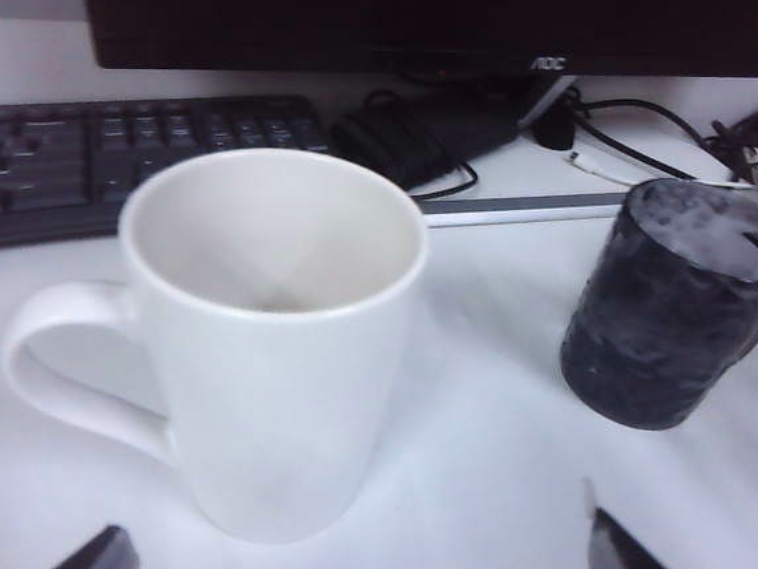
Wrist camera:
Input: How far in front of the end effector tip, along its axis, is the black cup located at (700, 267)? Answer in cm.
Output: Approx. 14.0 cm
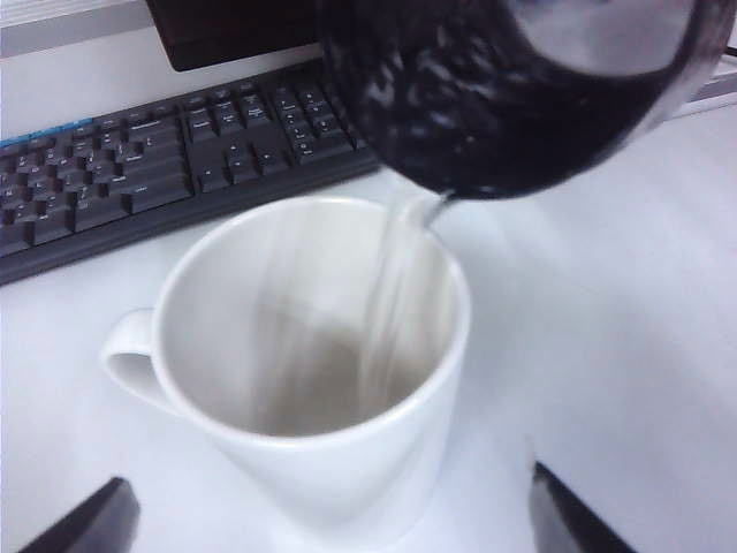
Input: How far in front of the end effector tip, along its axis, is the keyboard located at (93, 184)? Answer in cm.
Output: Approx. 25.6 cm
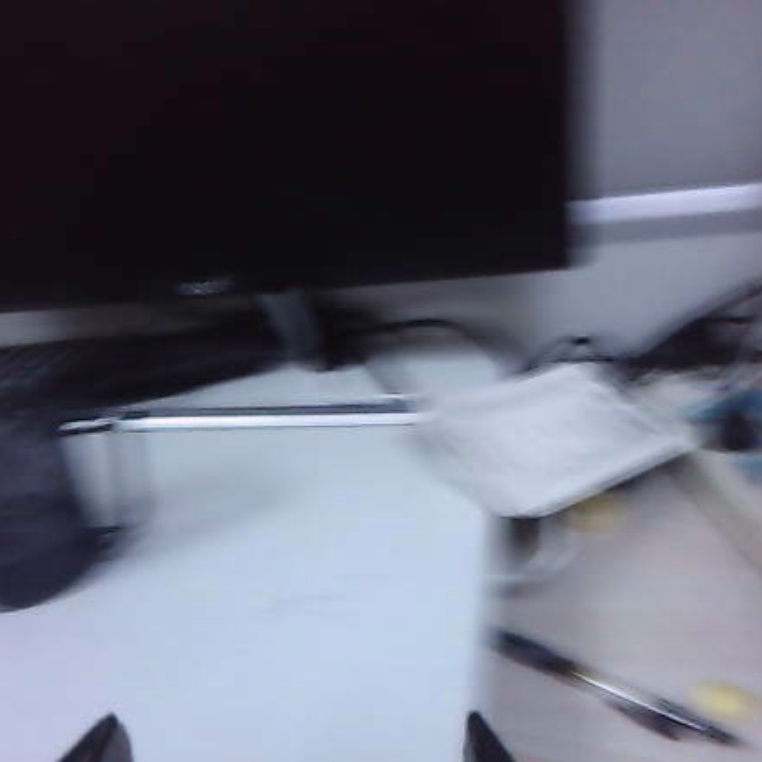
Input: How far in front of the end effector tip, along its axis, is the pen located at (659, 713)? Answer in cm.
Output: Approx. 18.4 cm
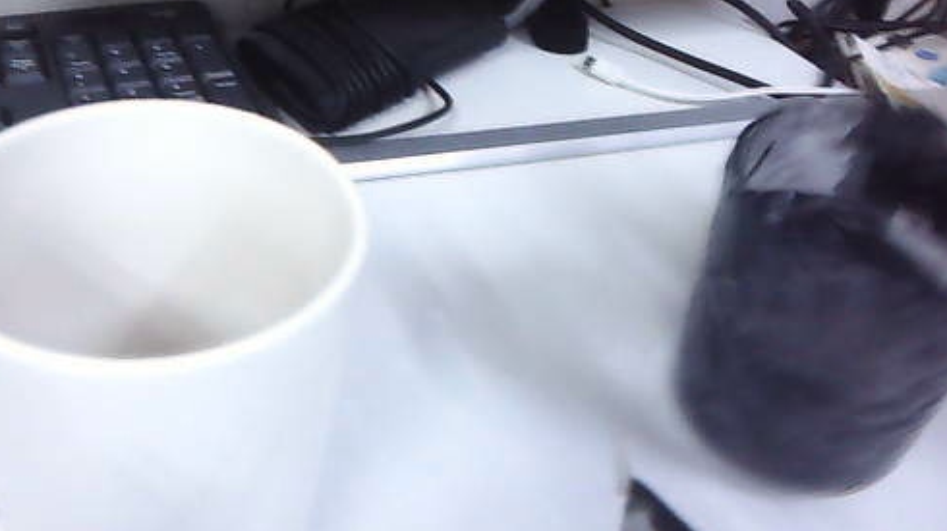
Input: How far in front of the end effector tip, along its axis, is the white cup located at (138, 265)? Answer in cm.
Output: Approx. 10.2 cm
